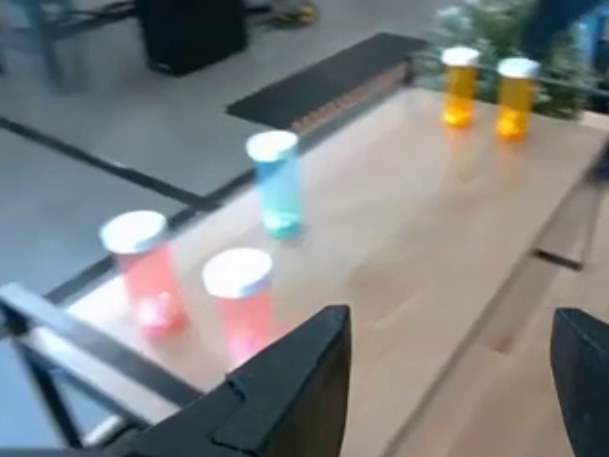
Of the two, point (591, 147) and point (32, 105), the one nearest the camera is point (591, 147).
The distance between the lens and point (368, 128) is 19.9 in.
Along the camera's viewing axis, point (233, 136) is 109.8 in out.
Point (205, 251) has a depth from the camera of 14.8 in.
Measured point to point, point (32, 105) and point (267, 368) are 135.7 in apart.
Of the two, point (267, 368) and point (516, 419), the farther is point (516, 419).
